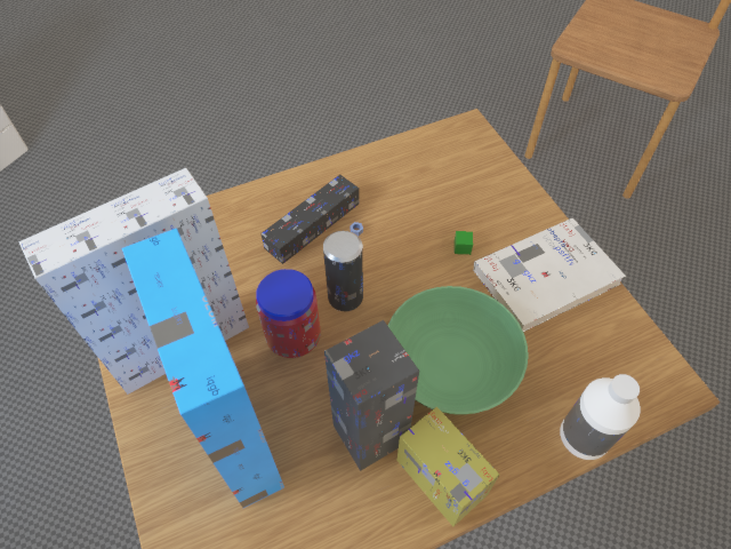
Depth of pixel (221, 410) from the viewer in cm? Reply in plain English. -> That's 53.1 centimeters.
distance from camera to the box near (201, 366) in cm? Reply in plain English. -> Its depth is about 52.7 centimeters.
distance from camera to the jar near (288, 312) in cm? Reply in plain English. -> Roughly 77.9 centimeters.
